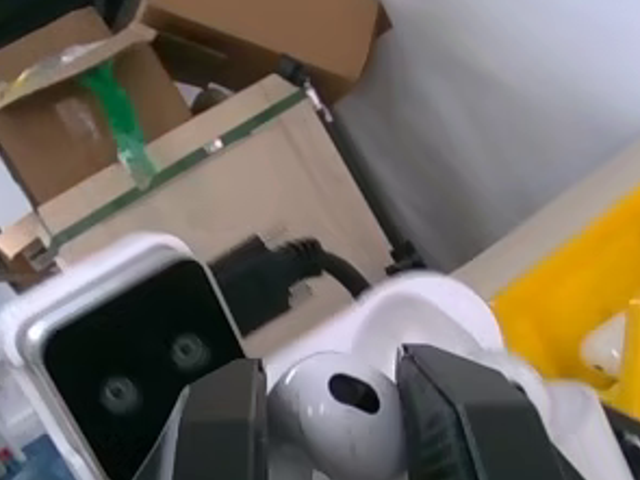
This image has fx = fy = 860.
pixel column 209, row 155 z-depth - 46.6 in
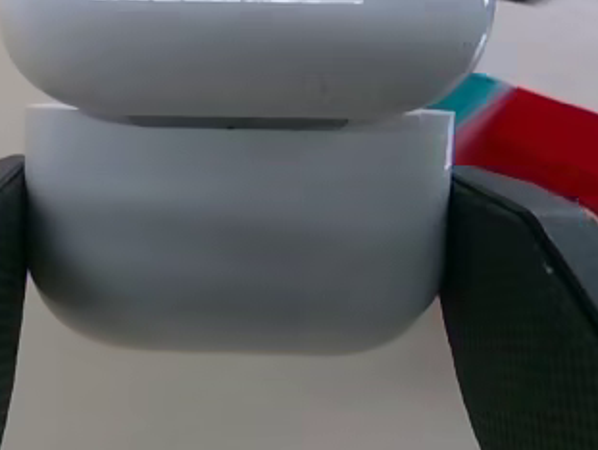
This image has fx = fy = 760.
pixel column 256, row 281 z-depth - 3.5 in
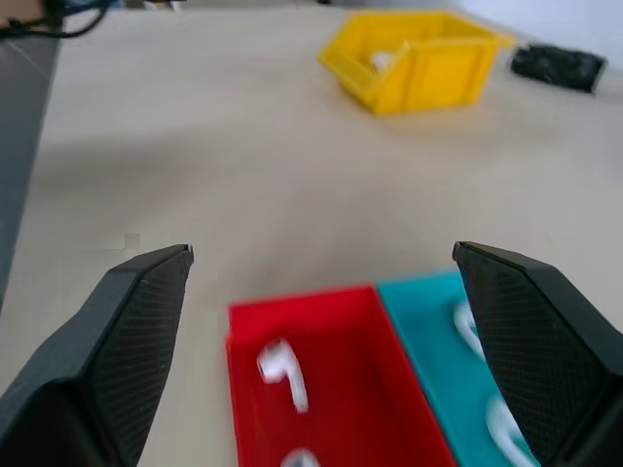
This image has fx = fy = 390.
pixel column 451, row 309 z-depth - 9.1 in
